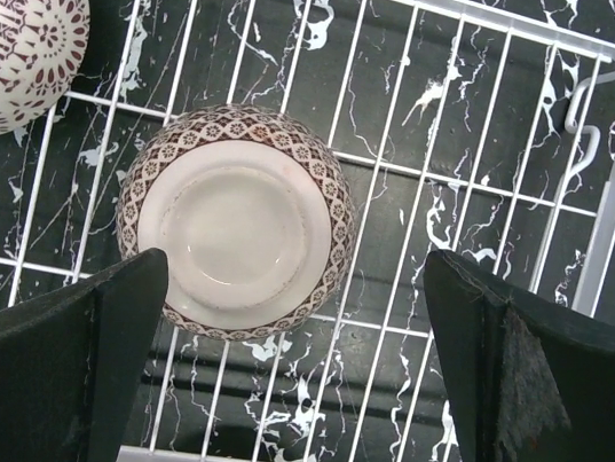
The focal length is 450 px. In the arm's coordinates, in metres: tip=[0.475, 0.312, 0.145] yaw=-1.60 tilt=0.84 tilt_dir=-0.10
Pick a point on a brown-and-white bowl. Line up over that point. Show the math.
Brown-and-white bowl: at (234, 190)
Spot straight below the gripper: (293, 250)
Offset right in the image ≈ -0.021 m
Offset up in the image ≈ 0.021 m
Image right, in the arm's axes = (cos(yaw), sin(yaw)) = (cos(-1.60), sin(-1.60)) = (-0.029, -1.000)
Image up, in the arm's axes = (-sin(yaw), cos(yaw)) = (1.000, -0.029)
Move = offset right × image right + offset up × image up = -0.021 × (-0.029, -1.000) + 0.021 × (1.000, -0.029) = (0.022, 0.020) m
Goal = tip + move = (0.475, 0.312) + (0.022, 0.020) = (0.497, 0.332) m
Distance to move = √(0.022² + 0.020²) = 0.030 m
Already lined up (within 0.02 m)? 0.030 ≥ 0.02, so no
